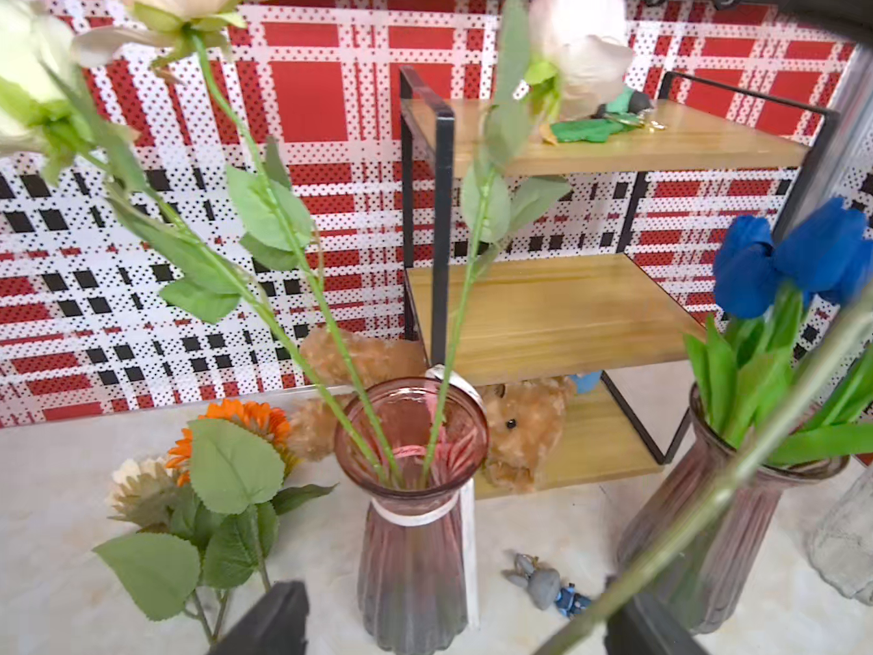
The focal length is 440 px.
Question: When the plush toy at x=525, y=406 is pulled away from the big leaf at x=153, y=561, which side of the plush toy at x=525, y=406 goes last, left or right?
Answer: left

Question: Suppose the image were accidentally flipped horizontally. Would the big leaf at x=153, y=561 then show up to the right or left of the plush toy at x=525, y=406?
Answer: right

Question: Suppose the gripper picks items starting from the bottom of the frame and working up. Which of the big leaf at x=153, y=561 or the plush toy at x=525, y=406 does it pick second?
Answer: the plush toy

